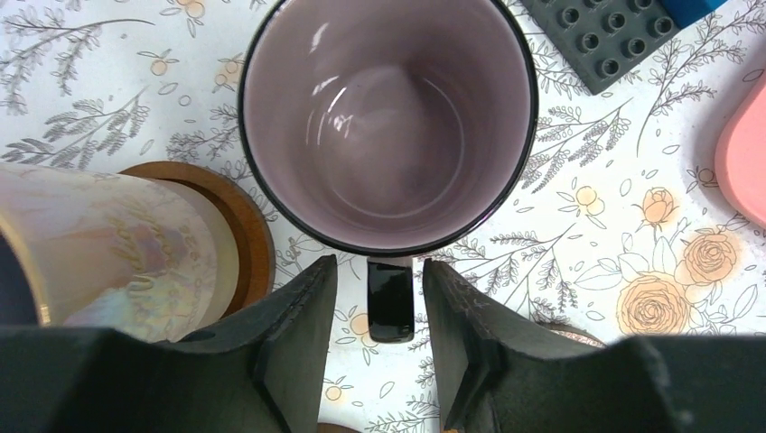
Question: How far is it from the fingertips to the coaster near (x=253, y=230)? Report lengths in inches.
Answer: Something like 3.4 inches.

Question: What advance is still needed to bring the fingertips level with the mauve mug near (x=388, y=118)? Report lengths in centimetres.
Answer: Roughly 7.7 centimetres.

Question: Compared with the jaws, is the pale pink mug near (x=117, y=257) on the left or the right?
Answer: I'm going with left.

